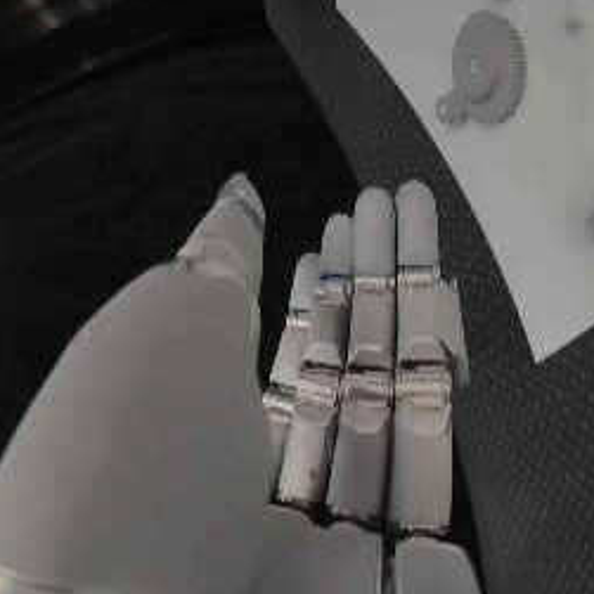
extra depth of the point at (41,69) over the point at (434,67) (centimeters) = 89.1
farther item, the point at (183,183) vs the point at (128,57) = point at (128,57)
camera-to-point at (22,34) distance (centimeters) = 97.8
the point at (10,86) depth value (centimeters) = 108.7
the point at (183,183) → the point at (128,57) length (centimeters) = 93.7
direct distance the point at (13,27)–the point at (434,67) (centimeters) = 180.4
